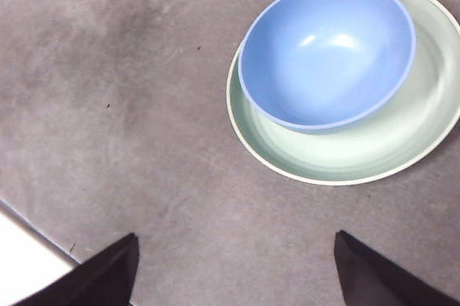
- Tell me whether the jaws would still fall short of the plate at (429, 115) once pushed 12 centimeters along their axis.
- yes
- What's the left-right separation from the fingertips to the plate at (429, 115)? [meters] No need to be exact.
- right: 0.15 meters
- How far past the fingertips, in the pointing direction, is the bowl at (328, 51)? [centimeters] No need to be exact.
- 27 centimeters
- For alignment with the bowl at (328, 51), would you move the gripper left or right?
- right
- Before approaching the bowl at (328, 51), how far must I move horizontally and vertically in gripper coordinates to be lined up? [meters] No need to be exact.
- right: 0.09 meters, up: 0.03 meters
